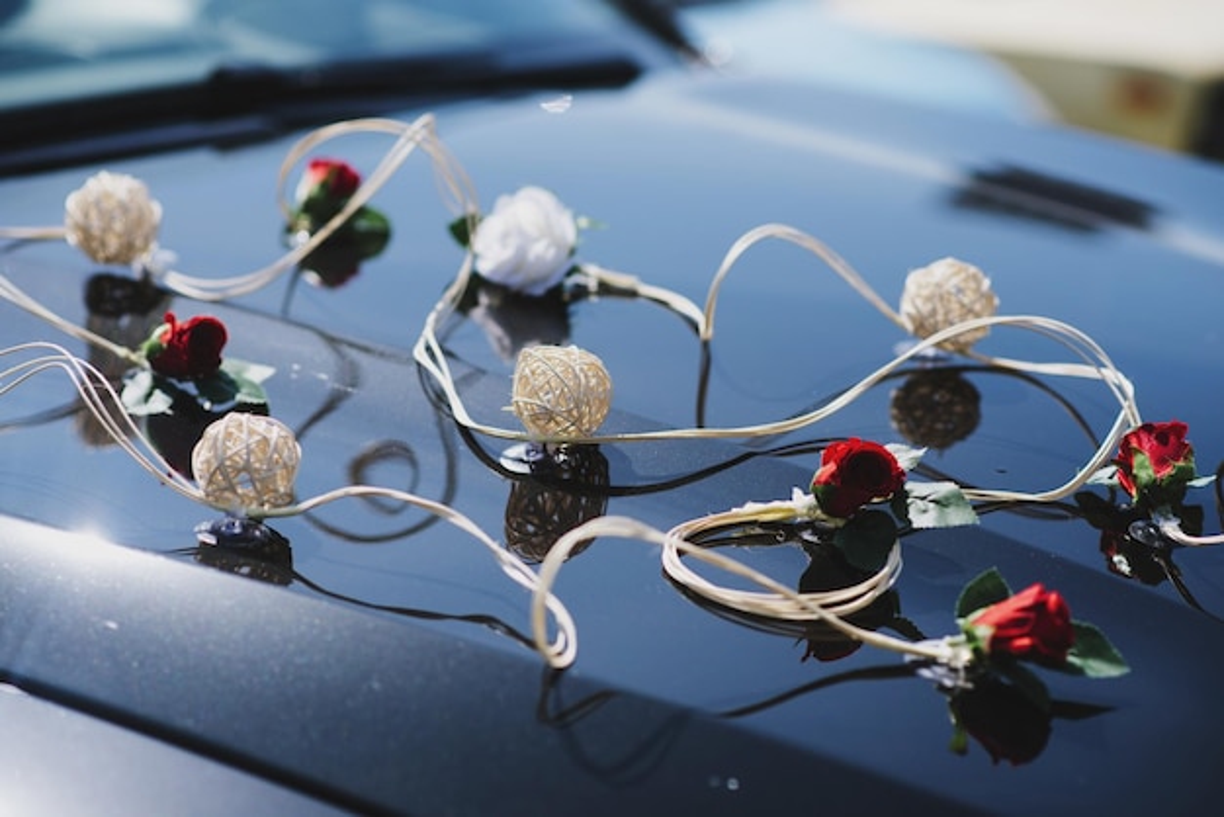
- Depth of the wicker ball at (247, 462) from the viewer?
A) 2.226 metres
B) 1.043 metres
- B)
- How much distance separates the camera from the red rose at (1025, 626)?
A) 1.898 metres
B) 0.974 metres
C) 0.500 metres
- B)
- So how much further back is the white rose at (526, 241) than pixel (1004, 644), then?
A) 0.171 metres
B) 0.657 metres
C) 0.335 metres
D) 0.087 metres
- C)
- Work out whether pixel (855, 206) or pixel (51, 501) is the more distant one.
A) pixel (51, 501)
B) pixel (855, 206)
- B)
